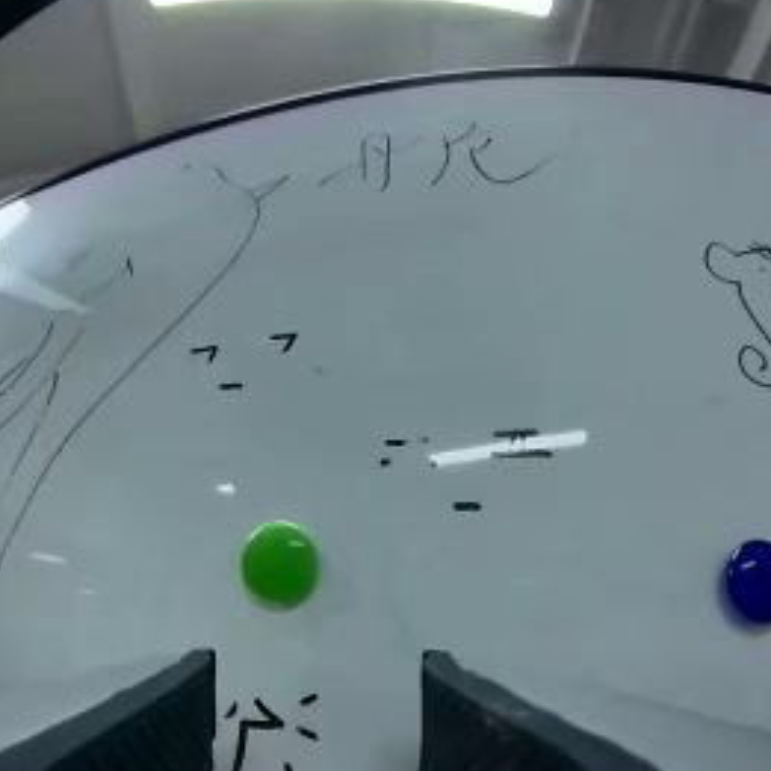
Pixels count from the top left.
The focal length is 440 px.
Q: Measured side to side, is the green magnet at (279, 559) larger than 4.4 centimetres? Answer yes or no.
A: No.
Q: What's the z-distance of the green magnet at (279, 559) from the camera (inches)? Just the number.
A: 6.4
